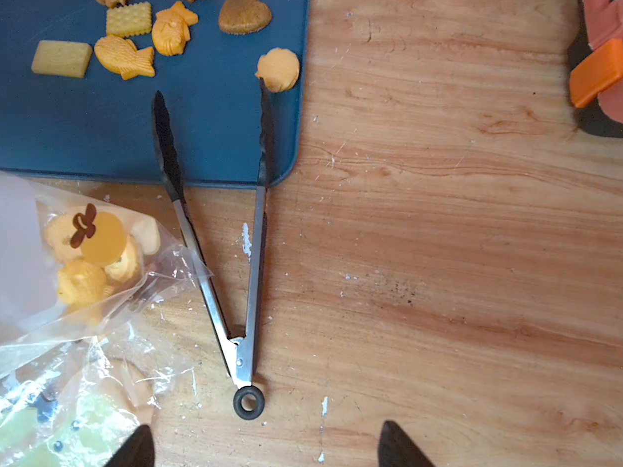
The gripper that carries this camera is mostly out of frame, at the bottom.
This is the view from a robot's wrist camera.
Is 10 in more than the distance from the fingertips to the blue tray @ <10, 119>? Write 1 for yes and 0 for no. 0
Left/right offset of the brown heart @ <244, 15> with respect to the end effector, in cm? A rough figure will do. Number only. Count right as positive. -3
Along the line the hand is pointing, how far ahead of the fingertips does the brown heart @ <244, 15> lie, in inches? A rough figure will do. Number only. 13
